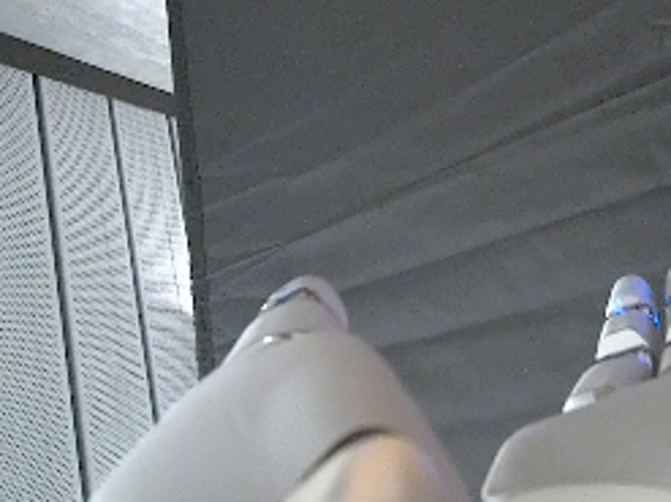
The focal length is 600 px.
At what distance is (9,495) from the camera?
57.95 inches

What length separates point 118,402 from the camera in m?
1.687

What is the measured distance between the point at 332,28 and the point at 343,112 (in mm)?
120

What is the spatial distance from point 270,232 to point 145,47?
111.5 centimetres

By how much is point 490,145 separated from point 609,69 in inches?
6.56

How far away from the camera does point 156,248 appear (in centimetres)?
188.8

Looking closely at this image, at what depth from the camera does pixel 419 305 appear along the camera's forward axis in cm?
76.0

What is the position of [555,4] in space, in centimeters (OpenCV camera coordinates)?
(25.7, -27.1, 66.3)

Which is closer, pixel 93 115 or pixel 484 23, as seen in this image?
pixel 484 23

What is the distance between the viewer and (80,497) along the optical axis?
5.130 ft

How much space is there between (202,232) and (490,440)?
523 mm

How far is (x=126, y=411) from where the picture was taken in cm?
169.4

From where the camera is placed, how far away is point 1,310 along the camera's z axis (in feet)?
5.097

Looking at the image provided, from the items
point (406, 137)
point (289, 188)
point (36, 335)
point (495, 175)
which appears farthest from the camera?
point (36, 335)

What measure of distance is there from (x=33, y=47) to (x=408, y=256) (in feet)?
4.495

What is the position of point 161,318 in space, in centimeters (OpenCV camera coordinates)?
(-42.5, 16.1, 183.6)

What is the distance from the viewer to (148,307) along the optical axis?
1820 mm

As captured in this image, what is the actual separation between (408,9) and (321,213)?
28.0 centimetres

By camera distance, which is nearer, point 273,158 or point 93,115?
point 273,158

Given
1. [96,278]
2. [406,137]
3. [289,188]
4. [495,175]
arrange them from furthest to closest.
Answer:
1. [96,278]
2. [289,188]
3. [406,137]
4. [495,175]

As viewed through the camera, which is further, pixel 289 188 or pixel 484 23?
pixel 289 188

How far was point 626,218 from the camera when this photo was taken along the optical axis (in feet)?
1.974

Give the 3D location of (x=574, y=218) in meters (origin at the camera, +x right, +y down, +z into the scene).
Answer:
(0.268, -0.033, 0.640)
